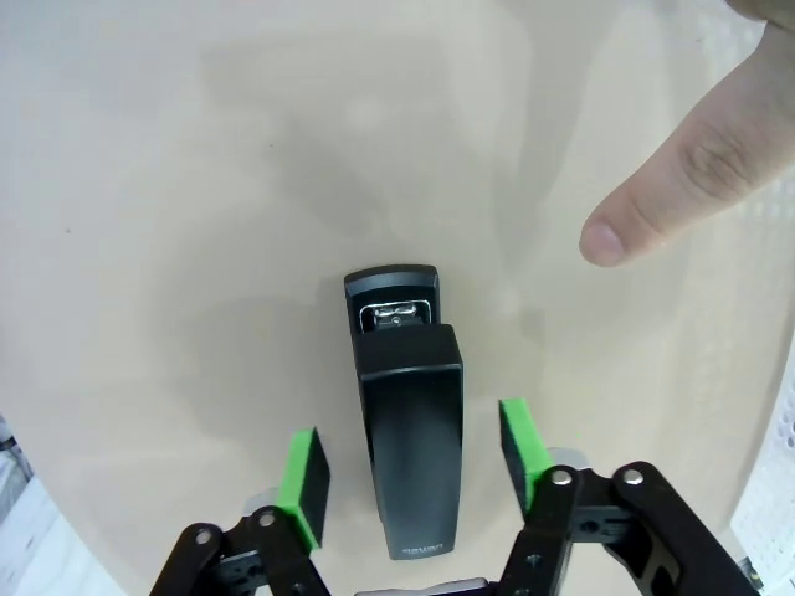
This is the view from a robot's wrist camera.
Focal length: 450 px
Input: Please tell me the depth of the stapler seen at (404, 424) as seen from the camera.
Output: That's 0.121 m.
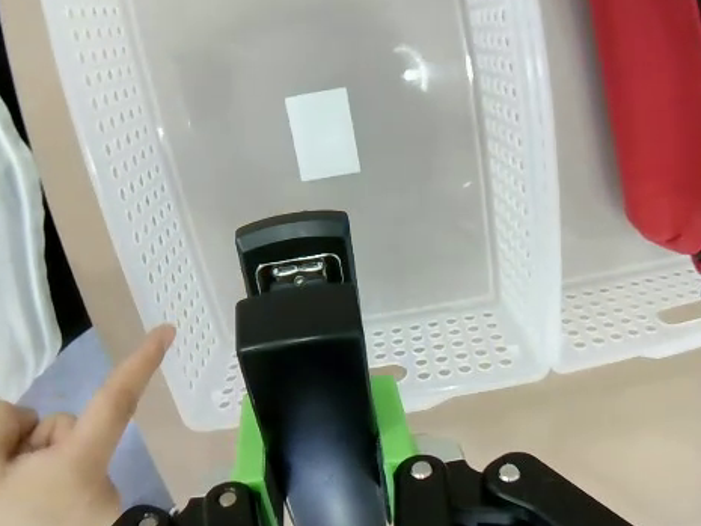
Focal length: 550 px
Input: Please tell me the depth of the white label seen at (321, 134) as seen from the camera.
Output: That's 0.301 m.
